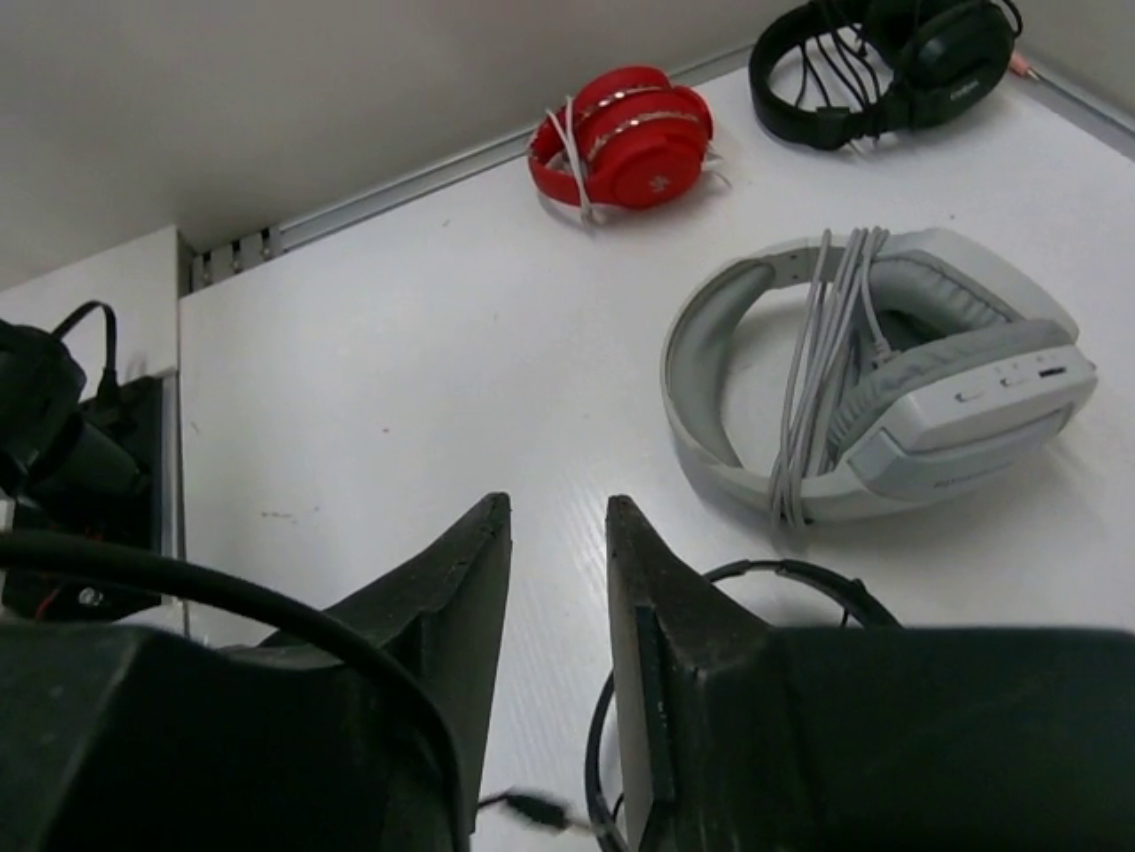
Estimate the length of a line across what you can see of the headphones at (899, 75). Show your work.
True size ≈ 18.7 cm
Opposite edges: (749, 75), (1002, 75)
Size in pixels = 1002 − 749 = 253 px
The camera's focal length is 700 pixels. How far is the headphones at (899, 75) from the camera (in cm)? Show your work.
Distance from the camera = focal length × true size / size in pixels = 700 × 18.7 / 253 = 51.7 cm
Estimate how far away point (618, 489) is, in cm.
41.2
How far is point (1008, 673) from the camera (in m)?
0.032
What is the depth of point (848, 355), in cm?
36.6
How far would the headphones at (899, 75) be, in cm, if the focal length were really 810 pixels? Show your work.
Distance from the camera = focal length × true size / size in pixels = 810 × 18.7 / 253 = 59.9 cm
